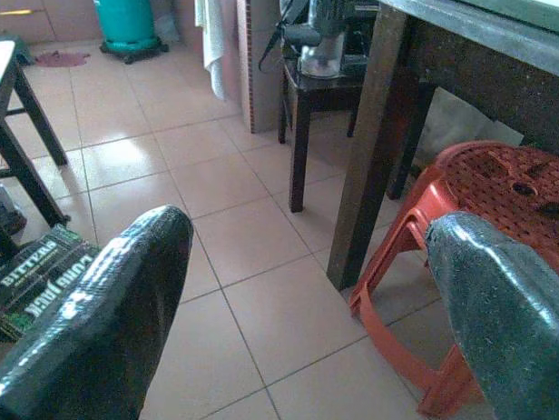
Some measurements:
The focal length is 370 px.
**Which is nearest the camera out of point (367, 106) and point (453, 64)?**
point (453, 64)

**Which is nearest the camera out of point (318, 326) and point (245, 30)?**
point (318, 326)

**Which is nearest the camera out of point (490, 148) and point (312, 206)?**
point (490, 148)

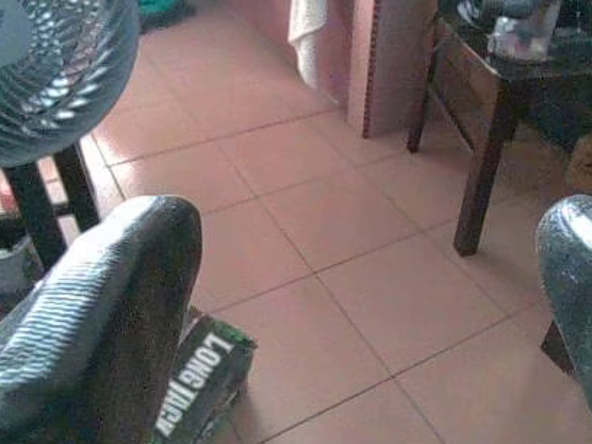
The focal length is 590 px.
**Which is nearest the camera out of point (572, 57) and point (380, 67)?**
point (572, 57)

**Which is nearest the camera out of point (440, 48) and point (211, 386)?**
point (211, 386)

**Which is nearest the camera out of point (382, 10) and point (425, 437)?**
point (425, 437)

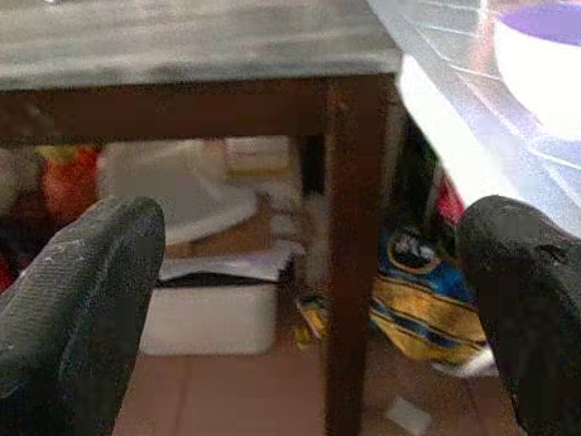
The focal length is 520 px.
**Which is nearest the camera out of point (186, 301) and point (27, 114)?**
point (27, 114)

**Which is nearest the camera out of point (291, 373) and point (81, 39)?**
point (81, 39)

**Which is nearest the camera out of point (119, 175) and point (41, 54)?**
point (41, 54)

